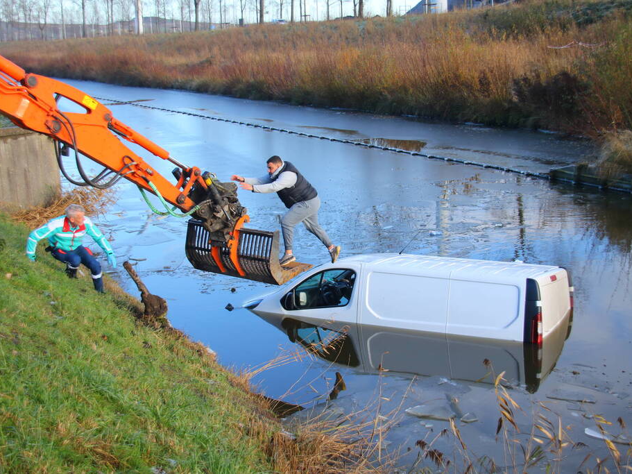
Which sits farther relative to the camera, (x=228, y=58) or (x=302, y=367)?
(x=228, y=58)

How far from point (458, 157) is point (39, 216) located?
1267cm

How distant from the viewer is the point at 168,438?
551 centimetres

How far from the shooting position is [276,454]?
19.6 feet

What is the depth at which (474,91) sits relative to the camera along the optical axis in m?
30.3

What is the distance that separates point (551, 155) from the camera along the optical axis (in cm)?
2235

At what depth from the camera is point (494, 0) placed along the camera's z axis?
65.3 meters

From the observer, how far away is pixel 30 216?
50.6 feet

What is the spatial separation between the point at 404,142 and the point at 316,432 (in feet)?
68.2

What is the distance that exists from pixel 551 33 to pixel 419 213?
1851cm

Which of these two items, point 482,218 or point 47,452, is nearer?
point 47,452

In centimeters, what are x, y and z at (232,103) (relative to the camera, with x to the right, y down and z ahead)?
(-493, -783, 4415)

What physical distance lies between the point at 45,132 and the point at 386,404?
15.9 feet

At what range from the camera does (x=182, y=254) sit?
1428 cm

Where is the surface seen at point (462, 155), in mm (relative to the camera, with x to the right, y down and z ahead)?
(4573, -2557, 23333)

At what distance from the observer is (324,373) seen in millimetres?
9062

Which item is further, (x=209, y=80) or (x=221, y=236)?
(x=209, y=80)

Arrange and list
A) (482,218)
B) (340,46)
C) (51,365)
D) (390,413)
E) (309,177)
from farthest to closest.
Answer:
(340,46)
(309,177)
(482,218)
(390,413)
(51,365)

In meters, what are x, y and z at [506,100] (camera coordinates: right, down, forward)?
(7.36, -5.25, 28.80)

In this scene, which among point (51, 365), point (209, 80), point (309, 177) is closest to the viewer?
point (51, 365)

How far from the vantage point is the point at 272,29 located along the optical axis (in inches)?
3074

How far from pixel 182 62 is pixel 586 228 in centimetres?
5176

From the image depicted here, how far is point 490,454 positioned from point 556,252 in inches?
273
